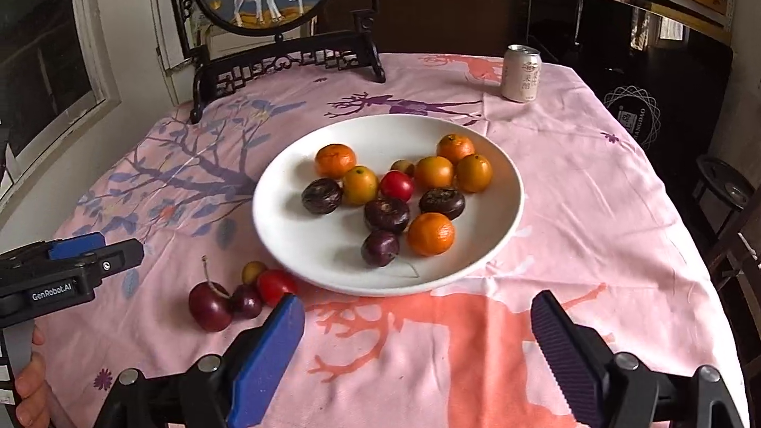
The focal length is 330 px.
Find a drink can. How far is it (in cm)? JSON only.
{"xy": [522, 73], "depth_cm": 48.0}
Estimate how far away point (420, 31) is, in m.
1.123
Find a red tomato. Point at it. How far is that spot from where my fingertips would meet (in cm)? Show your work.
Where the fingertips would meet: at (422, 298), depth ≈ 12.9 cm
Red tomato: at (396, 185), depth ≈ 29.9 cm
Forward = object depth - fingertip depth = 29.9 - 12.9 = 17.0 cm
Right of the fingertips ≈ -2.3 cm
Down from the fingertips ≈ -5.8 cm
Distance = sqrt(forward^2 + right^2 + down^2) = sqrt(17.0^2 + (-2.3)^2 + (-5.8)^2) = 18.1 cm
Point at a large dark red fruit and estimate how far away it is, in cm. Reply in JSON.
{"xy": [209, 305], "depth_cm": 19.9}
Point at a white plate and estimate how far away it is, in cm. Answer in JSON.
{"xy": [286, 233], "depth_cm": 27.6}
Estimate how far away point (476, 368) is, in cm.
20.1
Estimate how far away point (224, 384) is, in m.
0.062
